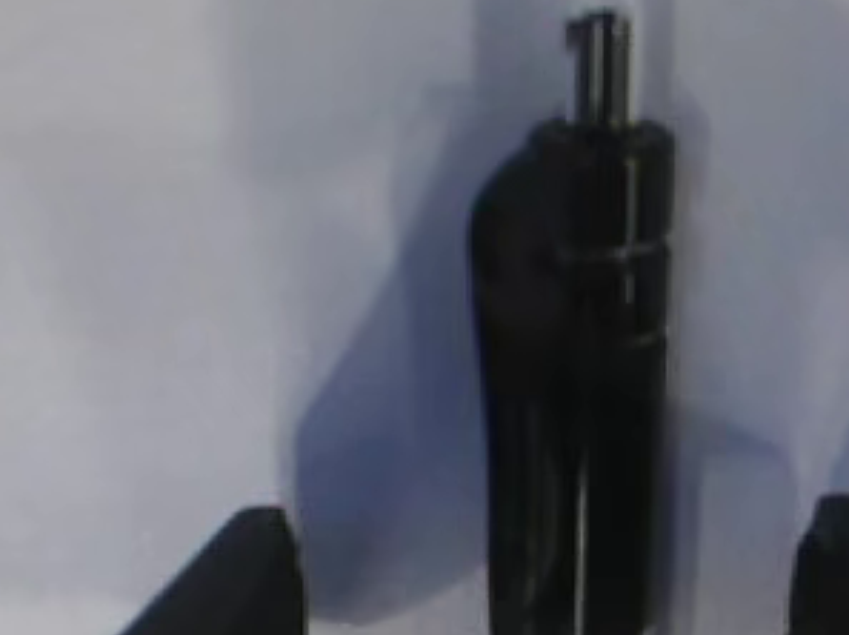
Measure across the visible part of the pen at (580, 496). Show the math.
Physical size ~ 1.5 cm
Endpoints: (487, 494), (667, 498)
Apparent size = sqrt((667 - 487)**2 + (498 - 494)**2) = 180 px
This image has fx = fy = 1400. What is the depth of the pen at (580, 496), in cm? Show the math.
Distance = focal length * physical size / apparent size = 1400 * 1.5 / 180 = 11.7 cm
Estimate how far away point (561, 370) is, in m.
0.108
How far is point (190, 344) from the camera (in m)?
0.119
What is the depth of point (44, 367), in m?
0.120
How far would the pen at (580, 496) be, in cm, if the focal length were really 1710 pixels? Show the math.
Distance = focal length * physical size / apparent size = 1710 * 1.5 / 180 = 14.2 cm
